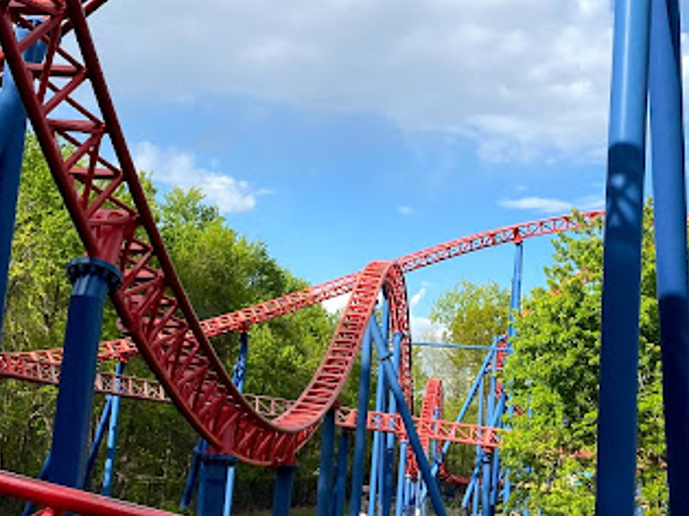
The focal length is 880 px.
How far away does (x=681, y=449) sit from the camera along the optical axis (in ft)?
20.3

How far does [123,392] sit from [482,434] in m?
11.4

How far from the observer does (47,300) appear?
36.9 m

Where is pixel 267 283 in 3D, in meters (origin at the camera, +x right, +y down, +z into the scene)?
(-4.01, 1.38, 48.05)

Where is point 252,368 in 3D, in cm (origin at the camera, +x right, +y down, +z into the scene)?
(-438, 540, 4352)

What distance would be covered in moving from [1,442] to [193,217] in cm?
1842

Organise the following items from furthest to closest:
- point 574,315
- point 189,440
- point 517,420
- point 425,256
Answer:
point 189,440 → point 425,256 → point 517,420 → point 574,315

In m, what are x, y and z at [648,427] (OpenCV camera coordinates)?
(4.82, 2.69, 13.49)

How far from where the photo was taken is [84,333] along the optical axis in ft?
27.0

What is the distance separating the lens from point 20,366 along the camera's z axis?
25.7 m

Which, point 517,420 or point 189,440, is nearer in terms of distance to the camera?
point 517,420

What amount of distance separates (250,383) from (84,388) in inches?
1430

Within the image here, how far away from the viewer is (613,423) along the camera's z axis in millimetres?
5547

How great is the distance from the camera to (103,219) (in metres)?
9.20

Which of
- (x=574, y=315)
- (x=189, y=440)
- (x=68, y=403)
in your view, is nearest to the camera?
(x=68, y=403)

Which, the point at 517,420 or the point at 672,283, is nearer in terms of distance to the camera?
the point at 672,283

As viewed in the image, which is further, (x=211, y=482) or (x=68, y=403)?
(x=211, y=482)

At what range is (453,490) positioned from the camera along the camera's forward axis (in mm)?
46793

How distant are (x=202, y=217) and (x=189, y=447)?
45.6ft

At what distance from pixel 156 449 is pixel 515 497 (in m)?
25.0

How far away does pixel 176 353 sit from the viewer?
445 inches

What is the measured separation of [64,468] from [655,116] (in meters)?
5.79

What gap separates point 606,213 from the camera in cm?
590
